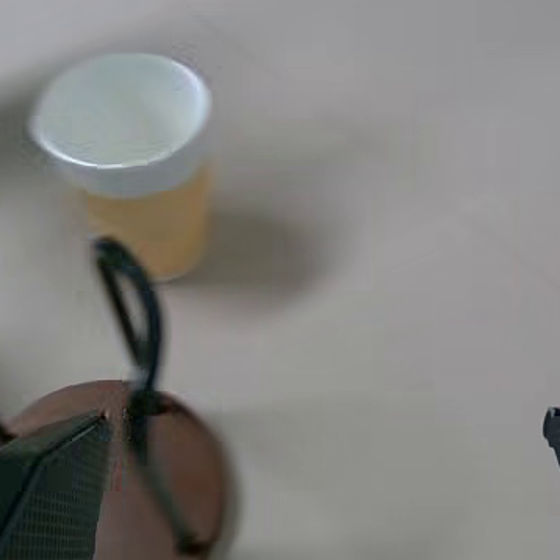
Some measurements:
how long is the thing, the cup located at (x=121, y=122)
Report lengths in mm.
95 millimeters
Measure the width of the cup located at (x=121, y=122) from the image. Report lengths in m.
0.062 meters
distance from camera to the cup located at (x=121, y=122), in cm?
28.0 centimeters
